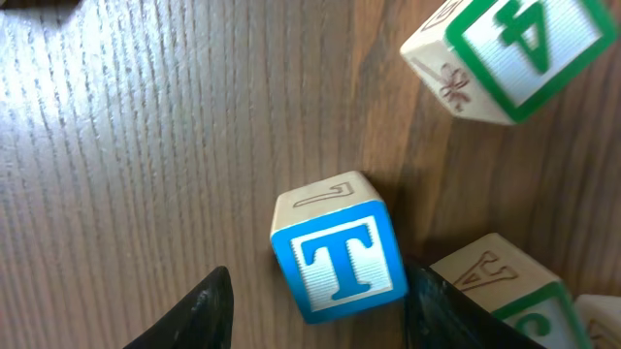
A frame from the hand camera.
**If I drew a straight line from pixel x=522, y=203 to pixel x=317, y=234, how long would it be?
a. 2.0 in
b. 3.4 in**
b

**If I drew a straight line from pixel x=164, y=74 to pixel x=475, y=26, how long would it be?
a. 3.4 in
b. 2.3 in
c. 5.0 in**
a

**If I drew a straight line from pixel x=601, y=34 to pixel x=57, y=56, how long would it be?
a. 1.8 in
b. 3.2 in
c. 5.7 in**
c

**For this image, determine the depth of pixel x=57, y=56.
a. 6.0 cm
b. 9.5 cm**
b

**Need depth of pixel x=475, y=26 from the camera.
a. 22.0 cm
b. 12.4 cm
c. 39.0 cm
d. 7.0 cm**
d

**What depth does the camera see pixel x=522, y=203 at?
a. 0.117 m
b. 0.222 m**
a

